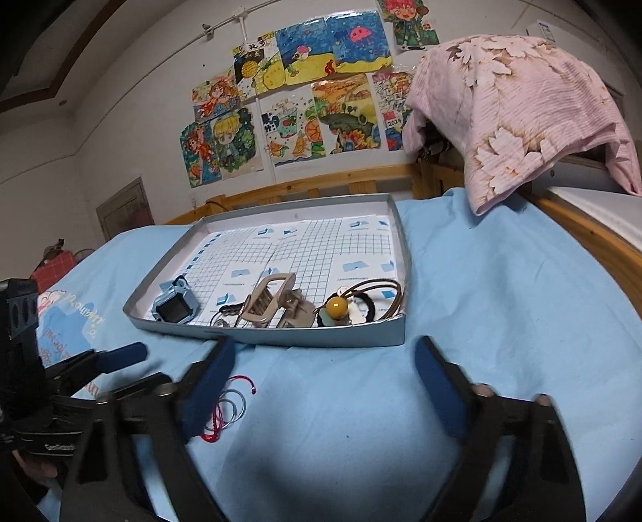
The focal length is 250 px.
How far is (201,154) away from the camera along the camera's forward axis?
1.137m

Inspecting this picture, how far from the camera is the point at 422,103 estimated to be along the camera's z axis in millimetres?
407

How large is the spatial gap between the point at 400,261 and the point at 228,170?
119.3 centimetres

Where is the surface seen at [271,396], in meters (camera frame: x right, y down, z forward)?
(-0.033, 0.081, 0.143)

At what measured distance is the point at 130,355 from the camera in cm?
15.8

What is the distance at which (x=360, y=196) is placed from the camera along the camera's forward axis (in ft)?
1.184

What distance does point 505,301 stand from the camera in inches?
5.39

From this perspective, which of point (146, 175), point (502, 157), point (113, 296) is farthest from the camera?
point (146, 175)

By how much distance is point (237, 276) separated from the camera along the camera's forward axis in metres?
0.301

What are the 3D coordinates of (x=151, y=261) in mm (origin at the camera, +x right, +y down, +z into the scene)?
(-315, -18, 375)

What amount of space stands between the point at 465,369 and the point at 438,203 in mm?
289

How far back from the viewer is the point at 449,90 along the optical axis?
0.991ft

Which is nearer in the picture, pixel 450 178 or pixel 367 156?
pixel 450 178

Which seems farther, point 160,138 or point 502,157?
point 160,138

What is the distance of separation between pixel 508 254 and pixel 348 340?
0.158 meters

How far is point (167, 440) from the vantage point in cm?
4.4

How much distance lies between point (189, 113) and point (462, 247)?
147.8cm

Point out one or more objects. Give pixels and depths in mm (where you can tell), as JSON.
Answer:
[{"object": "blue watch", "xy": [174, 307], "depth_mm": 238}, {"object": "beige hair clip", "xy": [276, 299], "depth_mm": 196}, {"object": "yellow bead", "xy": [337, 307], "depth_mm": 196}, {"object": "pink floral blanket", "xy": [518, 109]}, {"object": "grey tray", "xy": [321, 337], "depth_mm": 178}]
